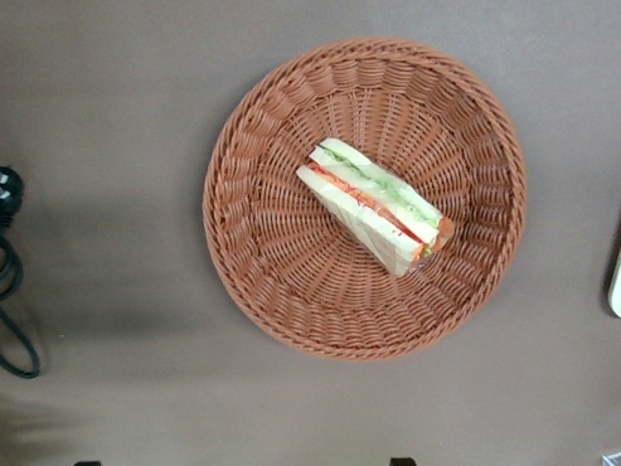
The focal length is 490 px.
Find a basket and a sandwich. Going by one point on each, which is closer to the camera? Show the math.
Basket: pixel (267, 286), depth ≈ 49.8 cm
Sandwich: pixel (377, 224), depth ≈ 39.4 cm
Comparison: 39.4 < 49.8
Answer: sandwich
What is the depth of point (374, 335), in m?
0.51
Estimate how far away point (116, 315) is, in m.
0.53
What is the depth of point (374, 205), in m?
0.40
